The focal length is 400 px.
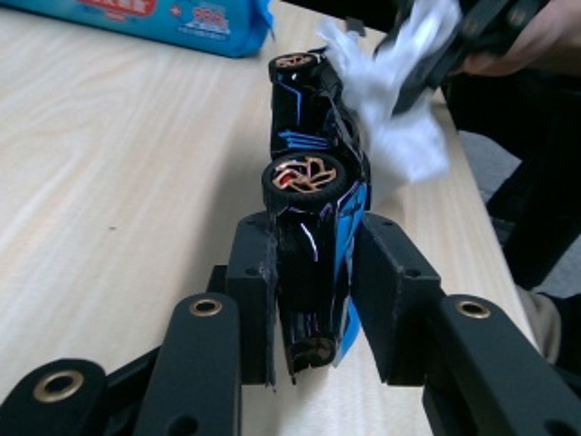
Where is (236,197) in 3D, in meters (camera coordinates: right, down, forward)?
(-0.027, -0.010, 0.196)

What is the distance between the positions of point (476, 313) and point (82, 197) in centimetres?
16.2

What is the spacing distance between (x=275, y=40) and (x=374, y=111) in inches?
9.17

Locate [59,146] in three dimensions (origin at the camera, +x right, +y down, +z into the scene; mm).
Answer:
(-113, -35, 188)

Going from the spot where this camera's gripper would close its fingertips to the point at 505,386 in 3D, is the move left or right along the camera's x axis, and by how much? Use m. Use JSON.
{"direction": "right", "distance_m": 0.022}

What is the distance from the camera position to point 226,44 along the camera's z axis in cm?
29.4

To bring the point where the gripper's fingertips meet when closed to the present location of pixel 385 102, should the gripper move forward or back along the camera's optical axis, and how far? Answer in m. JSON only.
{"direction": "forward", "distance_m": 0.035}

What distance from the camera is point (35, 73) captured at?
225 millimetres

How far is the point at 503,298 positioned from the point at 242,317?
16.6cm

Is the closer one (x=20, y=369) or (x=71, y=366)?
(x=71, y=366)

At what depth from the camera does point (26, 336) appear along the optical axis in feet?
0.407

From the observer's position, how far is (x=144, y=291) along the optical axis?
0.146 m

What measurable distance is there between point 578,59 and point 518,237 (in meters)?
0.203

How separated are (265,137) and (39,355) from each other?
0.163 metres

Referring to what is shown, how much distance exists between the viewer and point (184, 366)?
55 millimetres

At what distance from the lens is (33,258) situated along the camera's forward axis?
144mm

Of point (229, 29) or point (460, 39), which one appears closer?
point (460, 39)

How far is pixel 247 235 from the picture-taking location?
0.285ft

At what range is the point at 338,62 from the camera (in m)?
0.132

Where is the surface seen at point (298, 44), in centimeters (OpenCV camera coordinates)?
(0.7, -15.6, 35.3)

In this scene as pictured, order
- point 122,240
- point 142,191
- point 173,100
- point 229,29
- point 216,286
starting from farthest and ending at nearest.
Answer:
point 229,29 → point 173,100 → point 142,191 → point 122,240 → point 216,286

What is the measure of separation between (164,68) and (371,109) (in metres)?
0.179

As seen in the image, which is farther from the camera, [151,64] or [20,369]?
[151,64]

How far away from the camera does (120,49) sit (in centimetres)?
26.9

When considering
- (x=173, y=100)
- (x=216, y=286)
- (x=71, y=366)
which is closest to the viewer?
(x=71, y=366)

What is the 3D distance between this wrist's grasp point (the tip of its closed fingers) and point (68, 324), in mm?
88

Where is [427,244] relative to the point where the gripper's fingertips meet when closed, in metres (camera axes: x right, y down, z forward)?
(0.065, 0.006, 0.094)
